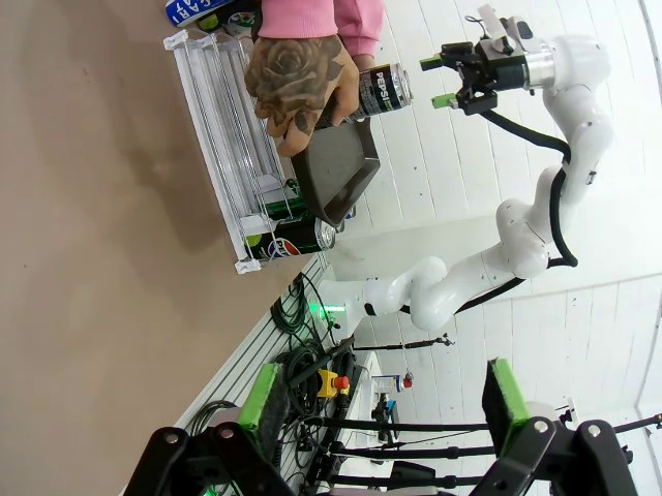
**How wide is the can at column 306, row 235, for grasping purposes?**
0.048 meters

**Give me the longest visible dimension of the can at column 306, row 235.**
0.136 meters

